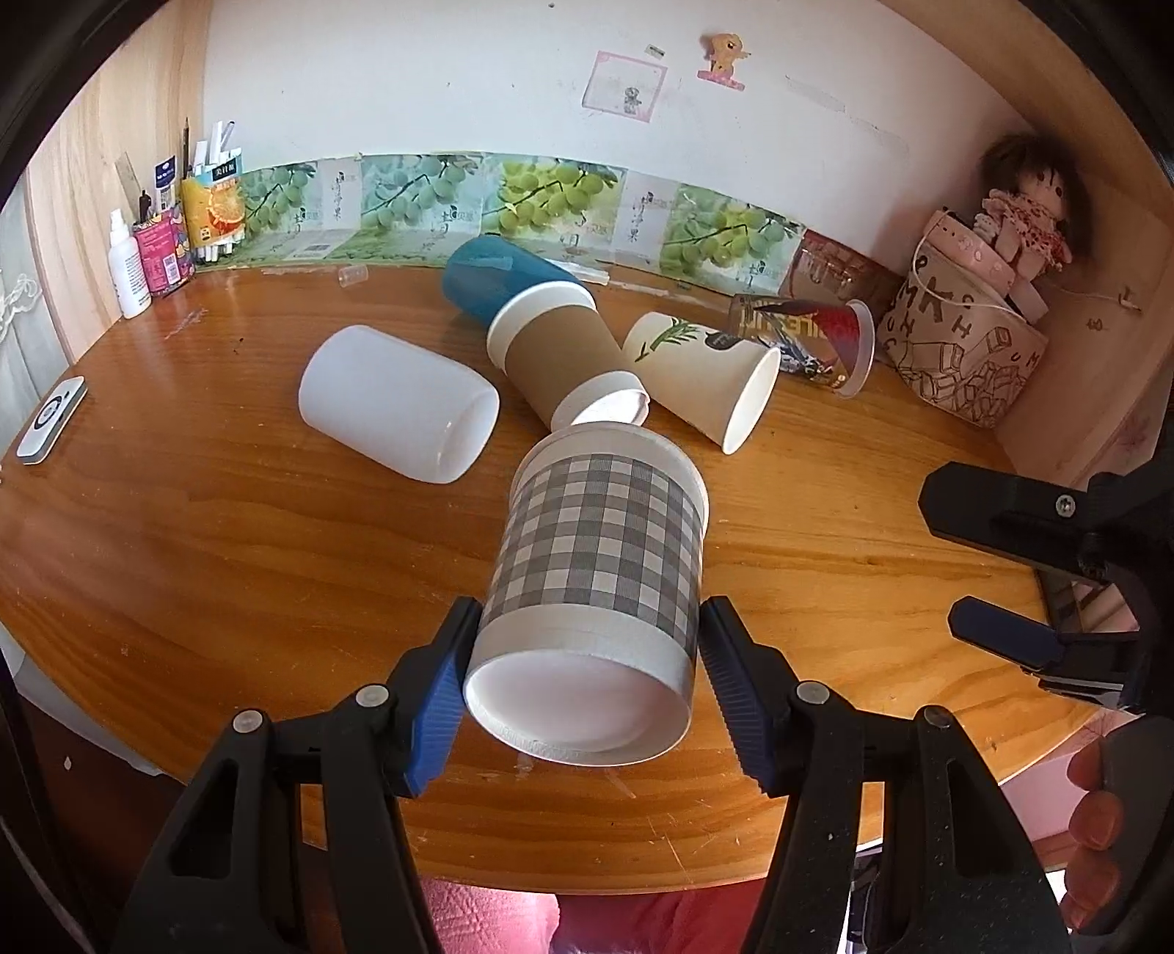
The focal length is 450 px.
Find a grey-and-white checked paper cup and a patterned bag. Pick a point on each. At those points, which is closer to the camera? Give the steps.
Grey-and-white checked paper cup: pixel (599, 557), depth ≈ 9.8 cm
Patterned bag: pixel (962, 344), depth ≈ 35.1 cm
Depths: 9.8 < 35.1
Answer: grey-and-white checked paper cup
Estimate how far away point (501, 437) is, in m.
0.249
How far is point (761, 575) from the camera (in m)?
0.221
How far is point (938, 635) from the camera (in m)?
0.213
